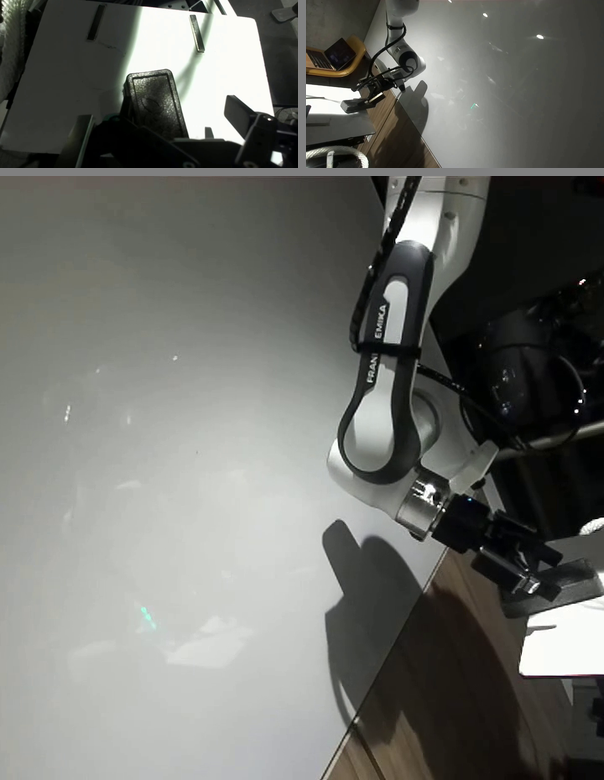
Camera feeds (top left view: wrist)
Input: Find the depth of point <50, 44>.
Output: 21.8 centimeters
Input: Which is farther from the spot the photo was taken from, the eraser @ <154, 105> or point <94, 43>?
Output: point <94, 43>
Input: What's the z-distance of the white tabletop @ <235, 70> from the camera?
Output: 22.0 centimeters
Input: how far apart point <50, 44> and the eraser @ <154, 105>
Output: 15.6 centimeters
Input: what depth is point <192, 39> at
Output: 23.4 centimeters
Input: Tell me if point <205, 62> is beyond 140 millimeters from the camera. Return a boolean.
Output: true
